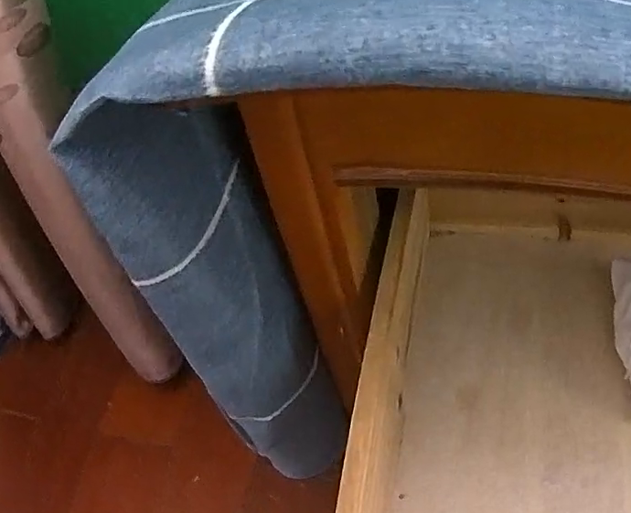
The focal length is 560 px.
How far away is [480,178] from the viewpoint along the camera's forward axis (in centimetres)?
19.9

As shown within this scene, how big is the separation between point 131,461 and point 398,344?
0.453 metres

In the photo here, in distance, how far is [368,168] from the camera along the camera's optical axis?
0.691ft

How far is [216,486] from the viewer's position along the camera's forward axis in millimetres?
547

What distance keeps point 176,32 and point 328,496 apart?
48.0 centimetres

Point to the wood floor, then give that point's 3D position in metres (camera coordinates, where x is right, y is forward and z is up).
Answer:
[41,496], at (-0.351, 0.589, -0.262)

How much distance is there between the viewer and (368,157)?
20.7 centimetres

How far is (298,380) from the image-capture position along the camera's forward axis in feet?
0.948

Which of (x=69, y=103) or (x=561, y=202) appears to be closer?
(x=561, y=202)

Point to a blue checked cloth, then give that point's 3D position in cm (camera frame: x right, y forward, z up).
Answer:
(361, 11), at (0.7, 11.6, 5.4)

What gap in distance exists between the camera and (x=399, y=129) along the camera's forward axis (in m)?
0.194

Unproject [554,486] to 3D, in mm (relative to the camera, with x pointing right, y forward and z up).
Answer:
(115, 238, -110)

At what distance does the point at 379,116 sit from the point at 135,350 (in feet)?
1.577

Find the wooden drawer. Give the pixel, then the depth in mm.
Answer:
(361, 441), 210 mm

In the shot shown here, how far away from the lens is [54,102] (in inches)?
16.31

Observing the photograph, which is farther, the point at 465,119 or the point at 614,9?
the point at 465,119

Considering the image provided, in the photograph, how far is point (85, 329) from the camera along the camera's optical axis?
2.467ft

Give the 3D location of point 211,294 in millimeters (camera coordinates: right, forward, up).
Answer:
(-40, 216, -14)

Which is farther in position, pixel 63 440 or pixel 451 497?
pixel 63 440

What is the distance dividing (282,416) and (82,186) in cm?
18.3
